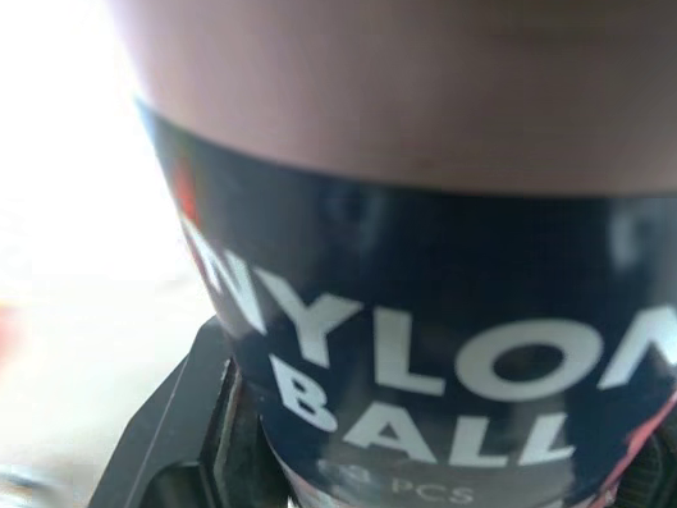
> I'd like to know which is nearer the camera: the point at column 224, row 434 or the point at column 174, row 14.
The point at column 174, row 14, it seems.
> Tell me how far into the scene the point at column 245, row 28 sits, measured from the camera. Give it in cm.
3.7 centimeters, roughly.
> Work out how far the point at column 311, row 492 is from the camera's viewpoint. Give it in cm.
Roughly 6.4 centimeters from the viewpoint.
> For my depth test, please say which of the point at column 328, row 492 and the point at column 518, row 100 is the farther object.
The point at column 328, row 492 is the farther one.
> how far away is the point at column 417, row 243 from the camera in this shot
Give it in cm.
The point at column 417, row 243 sits about 4.2 centimeters away.
